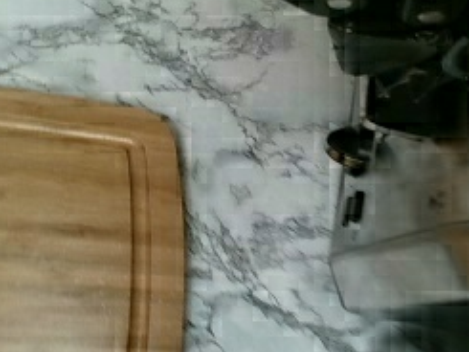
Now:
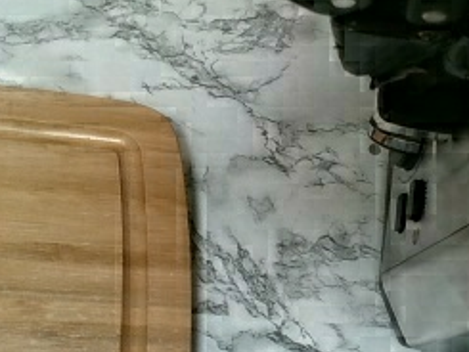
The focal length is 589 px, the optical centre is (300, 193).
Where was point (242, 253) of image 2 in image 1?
[223, 231]
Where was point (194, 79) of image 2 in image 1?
[187, 82]
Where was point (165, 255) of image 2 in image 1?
[164, 235]
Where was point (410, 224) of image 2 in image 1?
[351, 224]
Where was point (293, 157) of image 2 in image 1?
[267, 152]
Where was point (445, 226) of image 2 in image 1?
[374, 234]
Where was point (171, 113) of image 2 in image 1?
[168, 112]
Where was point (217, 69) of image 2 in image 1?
[207, 73]
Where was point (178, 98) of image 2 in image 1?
[175, 99]
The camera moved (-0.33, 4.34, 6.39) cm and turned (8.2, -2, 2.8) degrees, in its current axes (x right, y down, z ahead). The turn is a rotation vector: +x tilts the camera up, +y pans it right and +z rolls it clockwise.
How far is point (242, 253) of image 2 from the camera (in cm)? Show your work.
In image 1: (223, 231)
Lens distortion: small
Without the rotation = (223, 231) rotated by (-8.2, 2, -2.8) degrees = (247, 320)
Disparity in y = 320 - 253 = 67 px
Pixels from centre = 320 - 193 = 127 px
Depth = (focal length * move down - pixels from centre * move ahead) / disparity = (589 * 4.34 - 127 * 6.39) / 67 = (2556.26 - 811.53) / 67 = 1744.73 / 67 = 26.0 cm
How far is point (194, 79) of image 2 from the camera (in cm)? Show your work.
In image 1: (187, 82)
Lens distortion: small
Without the rotation = (187, 82) rotated by (-8.2, 2, -2.8) degrees = (207, 173)
Disparity in y = 173 - 79 = 94 px
Pixels from centre = 173 - 193 = -20 px
Depth = (focal length * move down - pixels from centre * move ahead) / disparity = (589 * 4.34 - (-20) * 6.39) / 94 = (2556.26 - (-127.8)) / 94 = 2684.06 / 94 = 28.6 cm
